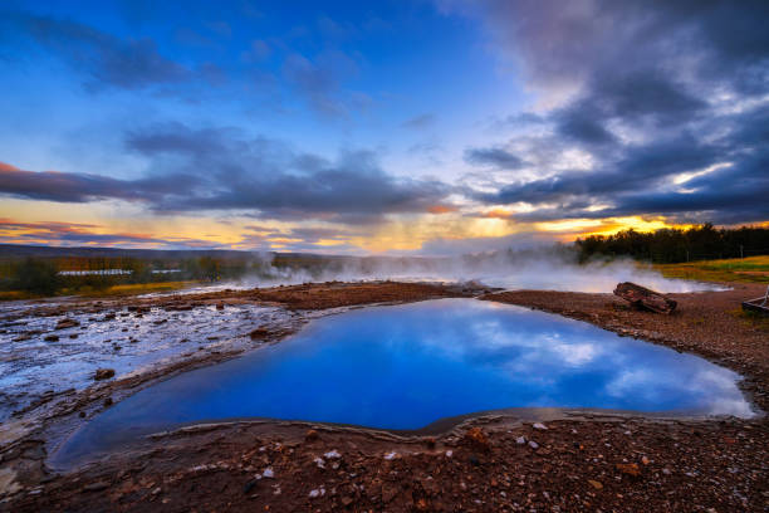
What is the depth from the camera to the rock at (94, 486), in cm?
406.2
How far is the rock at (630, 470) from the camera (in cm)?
396.3
